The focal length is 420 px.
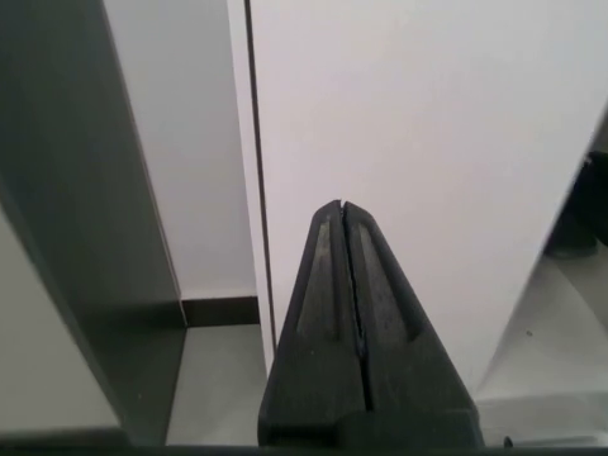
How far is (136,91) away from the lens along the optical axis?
1.715ft

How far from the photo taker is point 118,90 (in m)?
0.497

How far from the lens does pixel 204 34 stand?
489mm

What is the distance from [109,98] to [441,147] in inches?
14.51

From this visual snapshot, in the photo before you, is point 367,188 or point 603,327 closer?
point 367,188

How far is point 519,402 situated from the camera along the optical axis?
53.5cm

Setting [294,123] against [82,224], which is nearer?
[294,123]

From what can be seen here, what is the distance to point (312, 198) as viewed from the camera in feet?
1.015

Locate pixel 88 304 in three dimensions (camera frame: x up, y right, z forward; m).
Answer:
(-0.074, -0.210, 0.411)

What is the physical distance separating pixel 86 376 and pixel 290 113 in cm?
35.3

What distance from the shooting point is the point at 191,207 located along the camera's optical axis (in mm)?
630

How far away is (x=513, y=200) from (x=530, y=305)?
384 millimetres

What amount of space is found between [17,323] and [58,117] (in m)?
0.188

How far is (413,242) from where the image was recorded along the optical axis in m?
0.345

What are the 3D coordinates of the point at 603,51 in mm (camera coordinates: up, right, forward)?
(109, 186, 260)

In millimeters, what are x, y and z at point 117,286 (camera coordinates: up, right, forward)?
(-66, -211, 478)

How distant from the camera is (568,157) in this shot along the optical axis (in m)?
0.307

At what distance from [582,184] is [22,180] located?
1.837 feet

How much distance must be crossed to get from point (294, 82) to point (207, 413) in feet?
1.849

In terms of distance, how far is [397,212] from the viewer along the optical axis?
0.324 m

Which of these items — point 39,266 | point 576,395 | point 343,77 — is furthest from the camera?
point 576,395

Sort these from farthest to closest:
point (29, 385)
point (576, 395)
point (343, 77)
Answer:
point (576, 395) > point (29, 385) > point (343, 77)

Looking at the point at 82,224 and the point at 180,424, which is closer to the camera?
the point at 82,224
